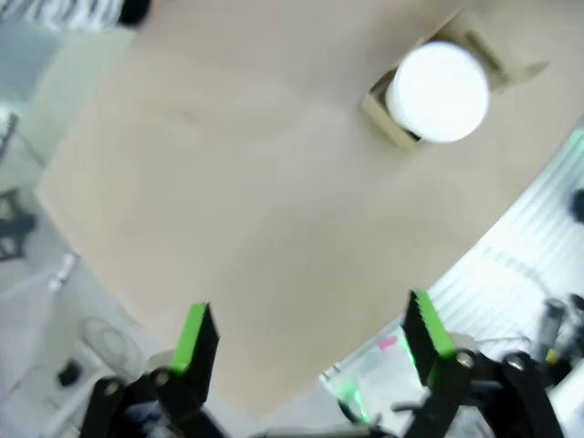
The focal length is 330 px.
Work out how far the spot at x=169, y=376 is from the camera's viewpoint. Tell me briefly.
Estimated at 9.0 cm.

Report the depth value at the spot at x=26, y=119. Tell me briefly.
Maybe 144.9 cm.

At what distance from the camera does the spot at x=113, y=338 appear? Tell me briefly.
The camera is 166.0 cm from the spot at x=113, y=338.

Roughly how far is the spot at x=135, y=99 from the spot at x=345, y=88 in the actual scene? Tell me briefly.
Approximately 32.1 cm.

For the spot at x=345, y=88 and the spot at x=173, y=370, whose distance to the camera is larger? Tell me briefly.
Probably the spot at x=345, y=88.

